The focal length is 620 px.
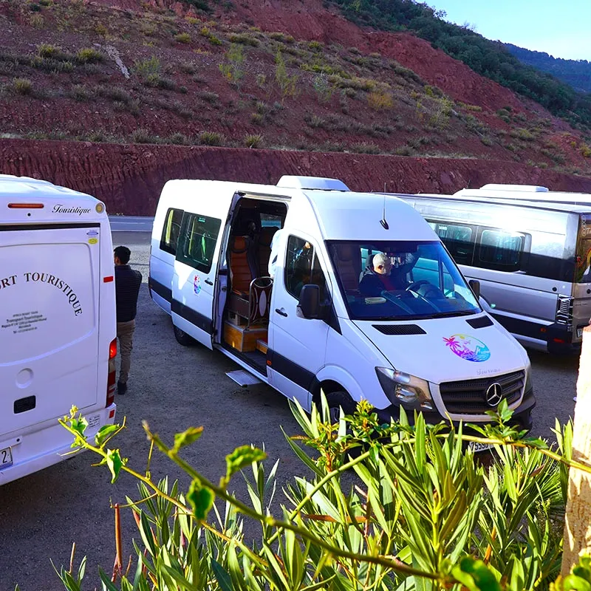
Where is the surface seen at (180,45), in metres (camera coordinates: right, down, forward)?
(-9.49, -20.66, 51.25)

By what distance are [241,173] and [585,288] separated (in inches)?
1110

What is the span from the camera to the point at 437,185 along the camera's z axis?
1672 inches

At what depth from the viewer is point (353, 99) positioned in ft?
167

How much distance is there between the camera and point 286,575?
2119 millimetres

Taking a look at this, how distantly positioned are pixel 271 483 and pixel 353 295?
2031 millimetres

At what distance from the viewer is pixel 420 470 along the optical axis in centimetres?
213

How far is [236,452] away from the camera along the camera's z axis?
1040 mm

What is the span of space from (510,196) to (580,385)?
1251cm

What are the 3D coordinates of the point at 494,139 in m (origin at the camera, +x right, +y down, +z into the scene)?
(18.08, -14.12, 56.34)

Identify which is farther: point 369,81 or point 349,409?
point 369,81

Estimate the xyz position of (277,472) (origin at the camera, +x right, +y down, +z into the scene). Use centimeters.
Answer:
(-17, 168, 589)

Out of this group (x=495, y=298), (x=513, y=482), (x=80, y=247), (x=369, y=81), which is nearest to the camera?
(x=513, y=482)

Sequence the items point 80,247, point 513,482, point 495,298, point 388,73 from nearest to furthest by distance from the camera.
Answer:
point 513,482 → point 80,247 → point 495,298 → point 388,73

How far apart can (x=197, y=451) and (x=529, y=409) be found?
3.40m

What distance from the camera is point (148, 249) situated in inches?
750

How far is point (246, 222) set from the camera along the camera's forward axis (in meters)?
9.46

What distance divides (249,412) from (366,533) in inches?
194

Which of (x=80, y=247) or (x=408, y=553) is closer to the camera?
(x=408, y=553)

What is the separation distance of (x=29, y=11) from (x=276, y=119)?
21517 mm

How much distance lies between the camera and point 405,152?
44.7m

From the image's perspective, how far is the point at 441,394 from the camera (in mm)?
5645

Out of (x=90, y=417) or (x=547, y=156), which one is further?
(x=547, y=156)
